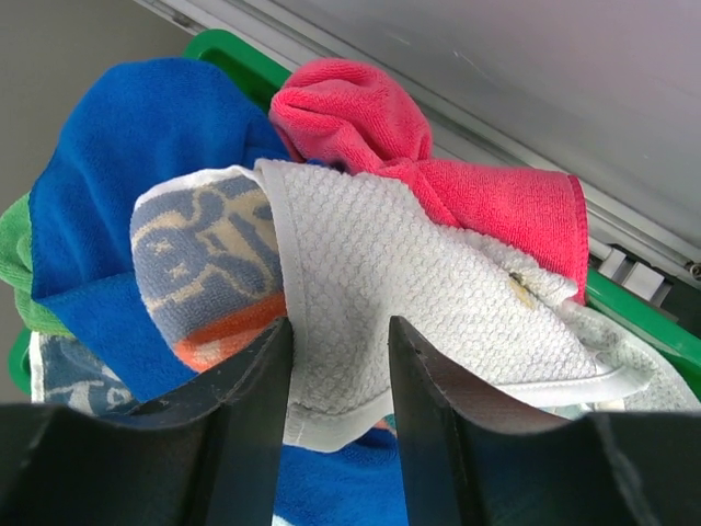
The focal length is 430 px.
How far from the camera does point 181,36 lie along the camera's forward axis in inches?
12.03

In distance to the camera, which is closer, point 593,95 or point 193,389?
point 193,389

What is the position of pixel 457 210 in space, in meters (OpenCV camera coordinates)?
(0.051, -0.027, 0.206)

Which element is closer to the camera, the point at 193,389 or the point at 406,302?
the point at 193,389

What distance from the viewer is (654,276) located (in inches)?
11.60

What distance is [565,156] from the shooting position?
0.290m

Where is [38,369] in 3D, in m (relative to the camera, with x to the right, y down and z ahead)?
(-0.180, 0.059, 0.244)

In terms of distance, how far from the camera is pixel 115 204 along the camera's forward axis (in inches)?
7.76

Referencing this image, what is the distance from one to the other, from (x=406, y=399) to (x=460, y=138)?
0.249m

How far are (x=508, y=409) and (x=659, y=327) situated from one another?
0.653 ft

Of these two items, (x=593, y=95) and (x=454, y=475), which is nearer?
(x=454, y=475)

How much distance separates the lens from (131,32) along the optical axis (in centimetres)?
30.9

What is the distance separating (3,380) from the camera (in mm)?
327

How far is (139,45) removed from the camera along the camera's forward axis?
309mm

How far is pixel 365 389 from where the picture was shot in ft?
0.507

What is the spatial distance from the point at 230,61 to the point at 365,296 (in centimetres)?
16.0

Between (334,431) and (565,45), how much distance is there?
0.199m
